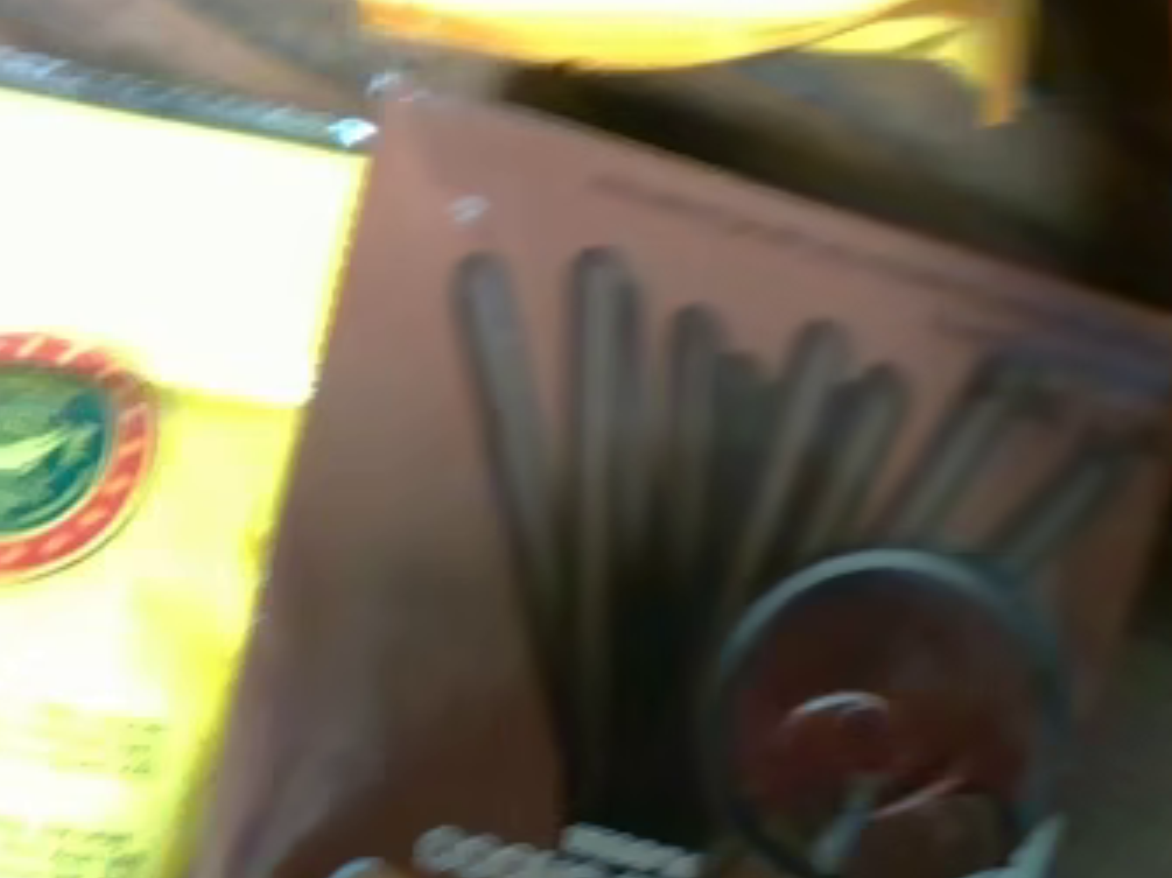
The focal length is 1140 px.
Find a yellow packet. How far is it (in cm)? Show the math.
Location: (606, 15)
Endpoints: (421, 41), (1026, 41)
Apparent size = 1026 − 421 = 605 px
Actual size ≈ 5.5 cm
Distance = focal length × actual size ÷ apparent size = 1140 × 5.5 ÷ 605 = 10.4 cm
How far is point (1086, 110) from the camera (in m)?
0.12
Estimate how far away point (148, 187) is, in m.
0.11
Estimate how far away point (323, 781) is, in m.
0.10
